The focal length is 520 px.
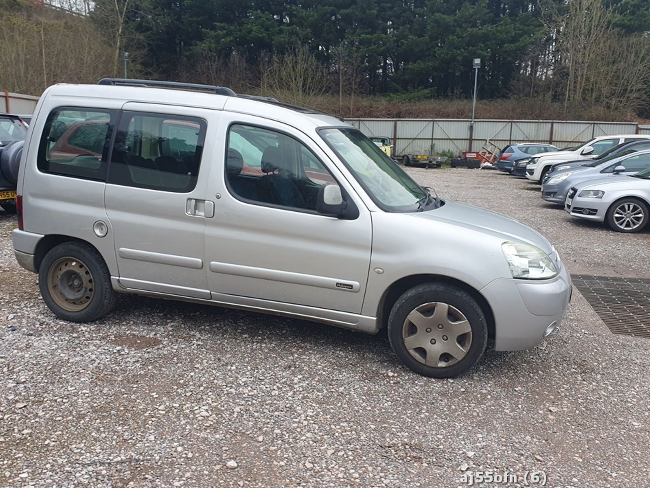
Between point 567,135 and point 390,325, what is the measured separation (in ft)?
122

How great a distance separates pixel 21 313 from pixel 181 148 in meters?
2.18

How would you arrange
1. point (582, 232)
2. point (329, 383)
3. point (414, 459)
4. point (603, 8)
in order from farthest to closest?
point (603, 8), point (582, 232), point (329, 383), point (414, 459)

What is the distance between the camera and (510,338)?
11.8ft

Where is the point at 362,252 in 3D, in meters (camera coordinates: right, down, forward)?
(0.27, 0.06, 3.69)

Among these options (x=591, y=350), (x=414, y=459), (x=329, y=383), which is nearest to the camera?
(x=414, y=459)

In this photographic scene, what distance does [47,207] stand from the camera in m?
4.33

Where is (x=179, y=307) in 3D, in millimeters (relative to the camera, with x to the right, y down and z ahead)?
(-1383, 602, 4915)

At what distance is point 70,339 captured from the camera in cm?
414

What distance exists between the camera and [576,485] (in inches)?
101

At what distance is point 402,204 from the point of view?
13.0 ft

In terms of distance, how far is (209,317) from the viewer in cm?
465

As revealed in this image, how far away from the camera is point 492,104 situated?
4188cm

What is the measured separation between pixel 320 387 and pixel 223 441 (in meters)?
0.85

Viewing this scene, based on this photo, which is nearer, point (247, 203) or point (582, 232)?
point (247, 203)

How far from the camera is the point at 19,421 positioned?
2.98m

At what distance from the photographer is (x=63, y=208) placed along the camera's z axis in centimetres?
429

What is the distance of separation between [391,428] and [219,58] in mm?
18202

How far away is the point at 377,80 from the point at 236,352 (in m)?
42.7

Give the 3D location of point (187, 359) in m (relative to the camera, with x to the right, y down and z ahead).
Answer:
(-1.03, 0.86, 3.87)

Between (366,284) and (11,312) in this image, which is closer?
(366,284)

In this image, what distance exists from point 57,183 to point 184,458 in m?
2.71
